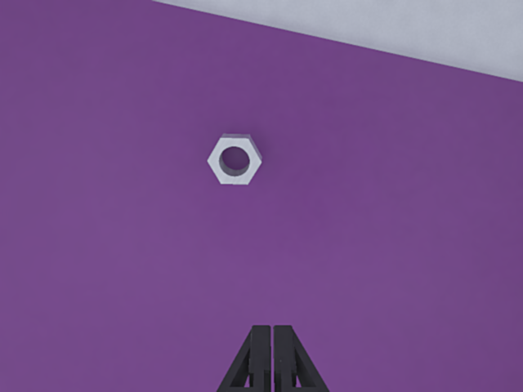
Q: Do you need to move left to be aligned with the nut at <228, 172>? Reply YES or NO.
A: YES
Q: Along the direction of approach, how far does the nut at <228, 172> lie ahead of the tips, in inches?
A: roughly 1.3 inches
